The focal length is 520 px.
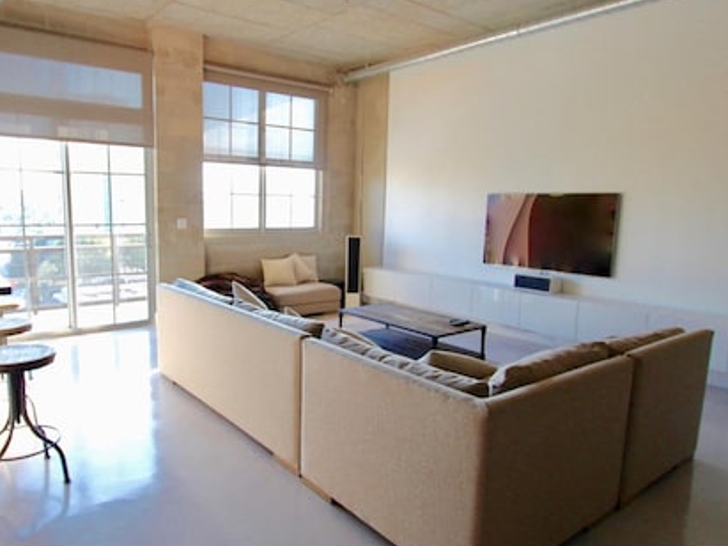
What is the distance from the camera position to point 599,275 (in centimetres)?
506

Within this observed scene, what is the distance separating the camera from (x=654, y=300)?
15.7ft

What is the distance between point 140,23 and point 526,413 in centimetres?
539

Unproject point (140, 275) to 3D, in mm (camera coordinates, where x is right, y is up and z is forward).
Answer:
(-2545, -31, 5623)

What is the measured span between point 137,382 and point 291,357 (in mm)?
1957

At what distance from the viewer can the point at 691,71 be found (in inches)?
175

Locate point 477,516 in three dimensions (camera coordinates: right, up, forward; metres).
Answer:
(0.37, -0.82, 1.79)

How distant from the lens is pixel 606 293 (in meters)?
5.09

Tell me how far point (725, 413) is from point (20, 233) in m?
6.08

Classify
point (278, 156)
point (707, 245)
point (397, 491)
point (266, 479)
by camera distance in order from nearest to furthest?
point (397, 491), point (266, 479), point (707, 245), point (278, 156)

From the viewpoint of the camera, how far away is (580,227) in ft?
16.9

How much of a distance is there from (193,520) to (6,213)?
402cm

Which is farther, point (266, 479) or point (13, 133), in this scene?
point (13, 133)

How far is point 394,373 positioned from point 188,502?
1205 mm

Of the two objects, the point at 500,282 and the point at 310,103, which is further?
the point at 310,103

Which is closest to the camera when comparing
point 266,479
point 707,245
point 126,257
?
point 266,479

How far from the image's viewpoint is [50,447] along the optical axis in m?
2.73

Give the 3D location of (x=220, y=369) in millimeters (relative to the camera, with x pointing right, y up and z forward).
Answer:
(-898, -599, 3129)

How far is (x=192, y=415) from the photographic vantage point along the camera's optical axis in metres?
3.28

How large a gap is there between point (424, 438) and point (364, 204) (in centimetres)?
570

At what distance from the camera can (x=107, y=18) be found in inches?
196

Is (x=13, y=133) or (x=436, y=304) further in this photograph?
(x=436, y=304)

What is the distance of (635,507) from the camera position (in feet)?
8.54
